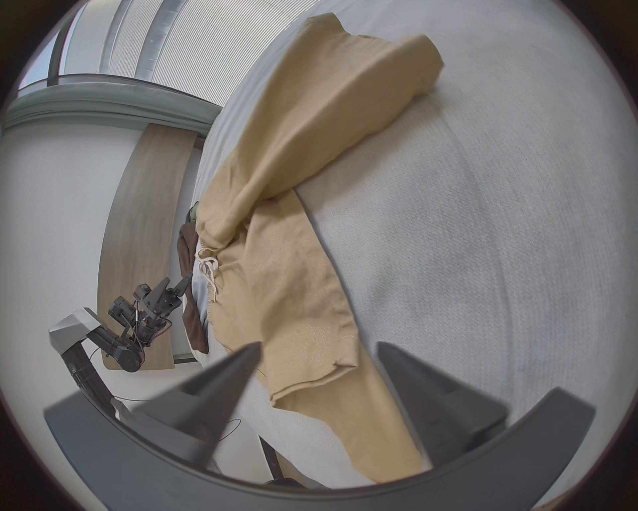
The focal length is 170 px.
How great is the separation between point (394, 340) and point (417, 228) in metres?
0.068

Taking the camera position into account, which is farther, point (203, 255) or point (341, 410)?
point (203, 255)

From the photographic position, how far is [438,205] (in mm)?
82

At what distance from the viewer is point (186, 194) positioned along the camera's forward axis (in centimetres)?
87.7

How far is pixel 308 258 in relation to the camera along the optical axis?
13.5 cm

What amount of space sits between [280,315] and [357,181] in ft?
0.399

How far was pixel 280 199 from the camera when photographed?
170mm

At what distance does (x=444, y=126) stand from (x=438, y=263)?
84mm

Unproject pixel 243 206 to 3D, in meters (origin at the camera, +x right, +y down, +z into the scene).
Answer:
(-0.078, -0.051, 0.166)

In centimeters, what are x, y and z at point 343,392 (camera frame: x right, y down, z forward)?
(1.8, 9.9, 10.5)

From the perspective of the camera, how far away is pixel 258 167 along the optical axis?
181 mm

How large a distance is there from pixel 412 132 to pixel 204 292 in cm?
48.8

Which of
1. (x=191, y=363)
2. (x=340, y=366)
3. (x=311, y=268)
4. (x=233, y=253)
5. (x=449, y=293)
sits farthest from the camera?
(x=191, y=363)

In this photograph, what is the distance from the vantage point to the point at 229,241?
9.73 inches

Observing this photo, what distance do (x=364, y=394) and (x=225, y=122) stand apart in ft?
2.894

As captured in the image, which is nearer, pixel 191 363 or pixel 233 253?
pixel 233 253

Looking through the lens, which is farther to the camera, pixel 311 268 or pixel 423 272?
pixel 311 268

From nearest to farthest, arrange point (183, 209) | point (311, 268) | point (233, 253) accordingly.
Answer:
point (311, 268) < point (233, 253) < point (183, 209)

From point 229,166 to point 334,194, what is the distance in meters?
0.165

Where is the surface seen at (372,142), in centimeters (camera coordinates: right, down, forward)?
(4.0, -8.3, 11.0)

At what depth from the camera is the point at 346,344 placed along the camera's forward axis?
10.8cm

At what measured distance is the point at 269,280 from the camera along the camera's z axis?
0.139 meters

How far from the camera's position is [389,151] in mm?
101
